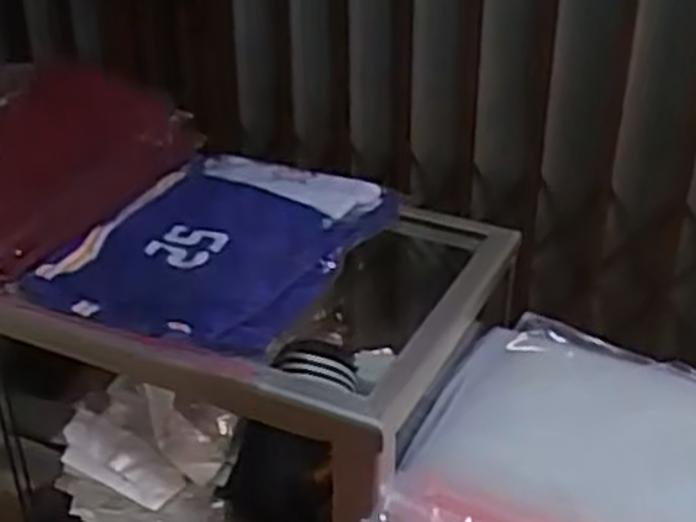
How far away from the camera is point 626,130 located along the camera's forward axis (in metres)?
1.751

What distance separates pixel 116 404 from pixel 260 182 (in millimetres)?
287

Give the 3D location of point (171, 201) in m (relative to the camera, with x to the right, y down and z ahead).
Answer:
(-0.179, -0.060, 0.935)

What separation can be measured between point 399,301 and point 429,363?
60.7cm

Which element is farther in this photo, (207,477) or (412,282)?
(412,282)

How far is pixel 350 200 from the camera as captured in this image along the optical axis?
96.7 centimetres

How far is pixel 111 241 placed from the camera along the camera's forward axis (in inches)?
35.61

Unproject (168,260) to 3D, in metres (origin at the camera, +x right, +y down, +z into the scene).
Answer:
(-0.175, -0.001, 0.901)

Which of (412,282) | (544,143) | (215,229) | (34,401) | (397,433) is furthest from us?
(544,143)

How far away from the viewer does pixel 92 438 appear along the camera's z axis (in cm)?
92.9

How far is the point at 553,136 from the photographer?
1790mm

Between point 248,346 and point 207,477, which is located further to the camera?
point 207,477

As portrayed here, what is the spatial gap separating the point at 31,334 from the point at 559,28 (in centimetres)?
106.2

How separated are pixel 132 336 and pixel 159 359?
32mm

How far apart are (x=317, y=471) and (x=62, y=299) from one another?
0.299 metres

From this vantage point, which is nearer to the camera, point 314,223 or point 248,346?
point 248,346

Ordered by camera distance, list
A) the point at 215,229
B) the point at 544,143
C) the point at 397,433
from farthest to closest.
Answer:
1. the point at 544,143
2. the point at 215,229
3. the point at 397,433

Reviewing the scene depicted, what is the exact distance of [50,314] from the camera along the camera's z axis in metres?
0.845

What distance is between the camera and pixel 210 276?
89.7 cm

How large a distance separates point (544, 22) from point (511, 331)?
0.766 meters

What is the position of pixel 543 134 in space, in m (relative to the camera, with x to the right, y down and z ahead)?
(0.380, -0.245, 1.770)

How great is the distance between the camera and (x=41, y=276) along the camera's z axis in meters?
0.868

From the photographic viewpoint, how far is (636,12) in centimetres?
158.4
